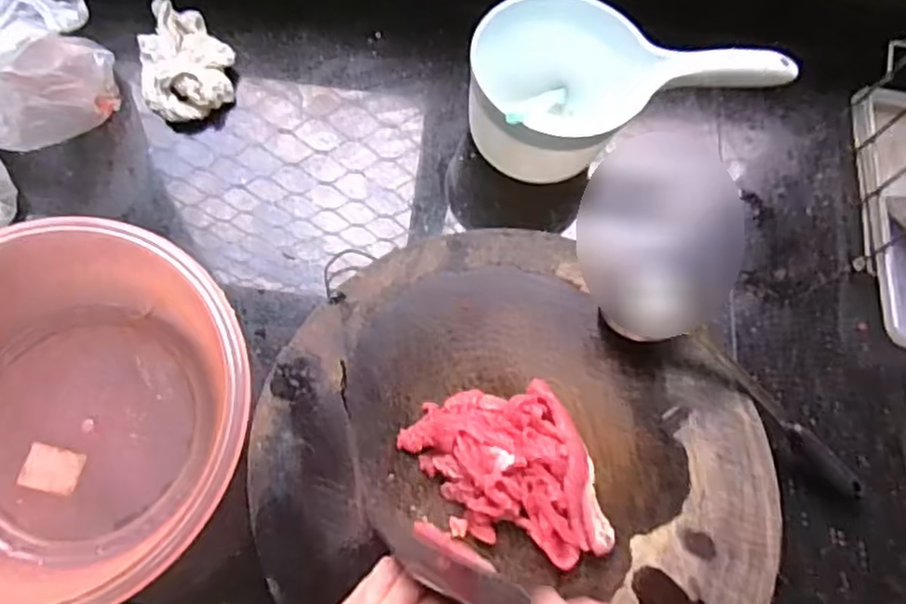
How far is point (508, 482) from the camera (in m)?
0.459
